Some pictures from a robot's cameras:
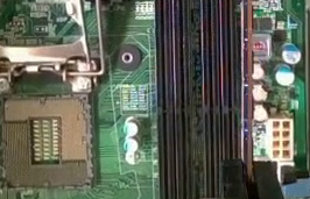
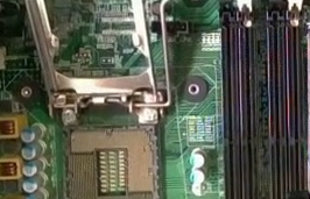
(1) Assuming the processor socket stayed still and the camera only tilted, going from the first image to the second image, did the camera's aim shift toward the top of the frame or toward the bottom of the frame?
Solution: toward the top of the frame
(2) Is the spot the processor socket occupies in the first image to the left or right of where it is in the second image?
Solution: left
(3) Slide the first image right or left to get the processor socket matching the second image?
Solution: right
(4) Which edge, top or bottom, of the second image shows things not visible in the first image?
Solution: top
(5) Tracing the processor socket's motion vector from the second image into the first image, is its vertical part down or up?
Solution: up
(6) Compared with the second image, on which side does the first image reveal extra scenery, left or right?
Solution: right
